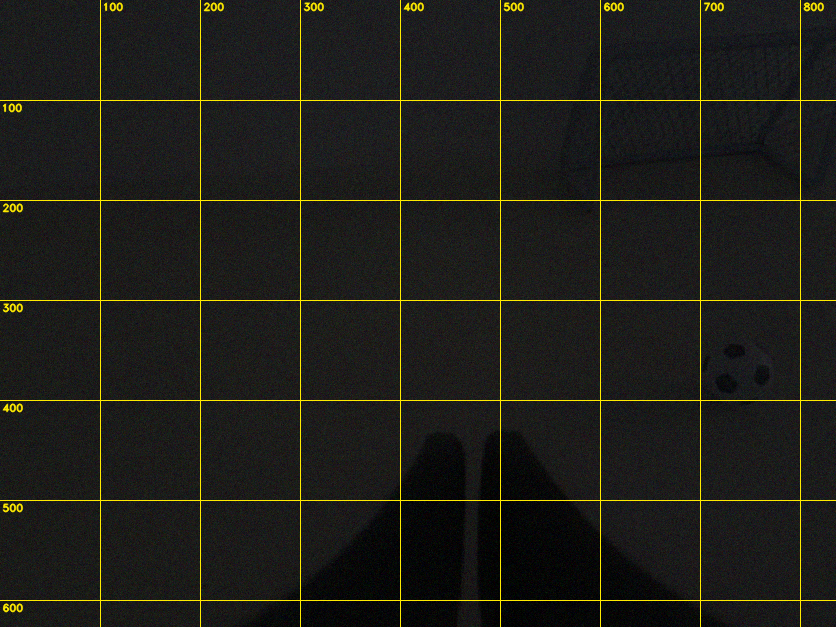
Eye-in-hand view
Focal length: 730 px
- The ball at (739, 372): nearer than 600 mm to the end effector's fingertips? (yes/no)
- yes
